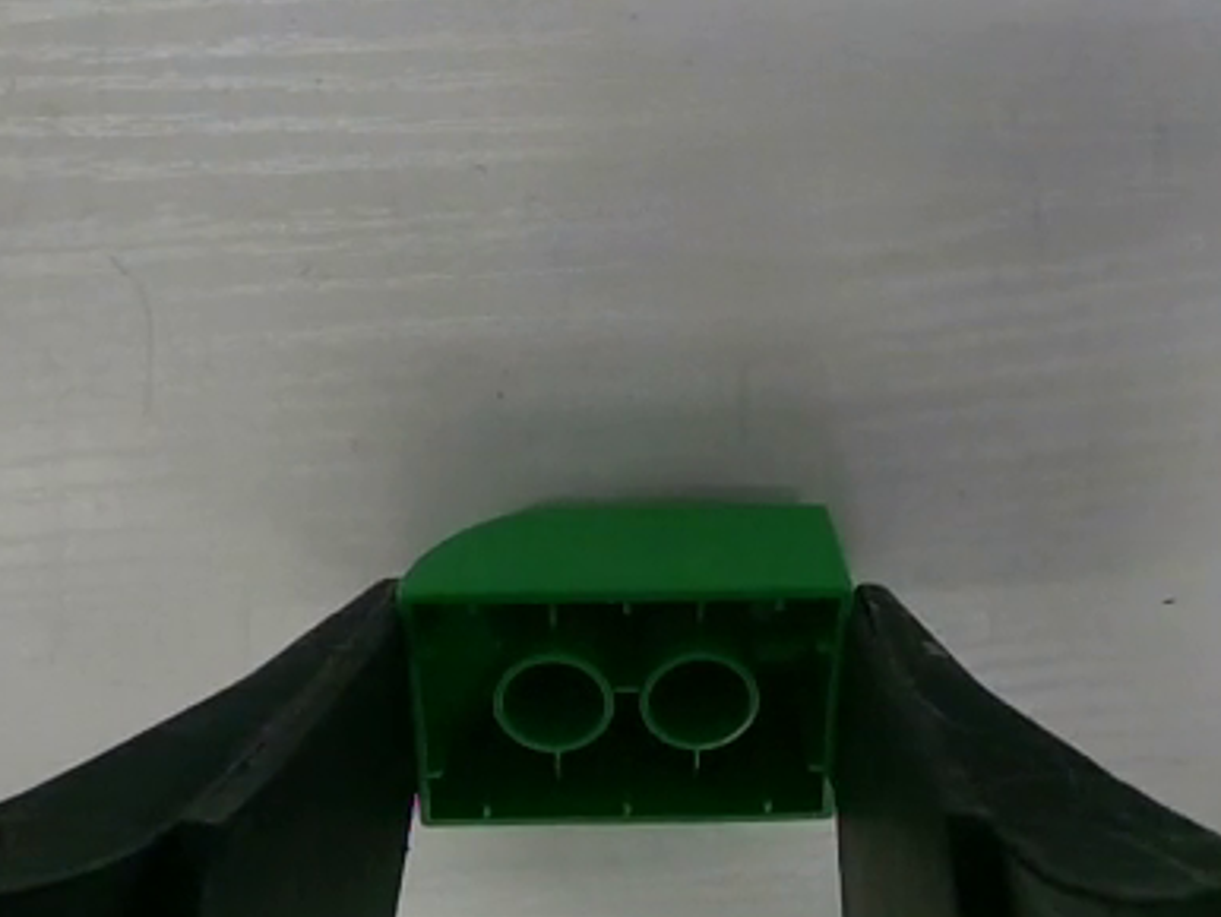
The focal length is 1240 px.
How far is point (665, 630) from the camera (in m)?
0.131
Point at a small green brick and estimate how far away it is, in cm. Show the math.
Position in the image: (621, 659)
Edge pixels: (623, 503), (628, 816)
Span in the image = √((628 − 623)² + (816 − 503)²) = 313 px
Actual span ≈ 3.5 cm
Distance from the camera = focal length × actual span ÷ span in the image = 1240 × 3.5 ÷ 313 = 13.9 cm
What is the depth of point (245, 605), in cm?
15.3
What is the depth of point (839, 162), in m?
0.131
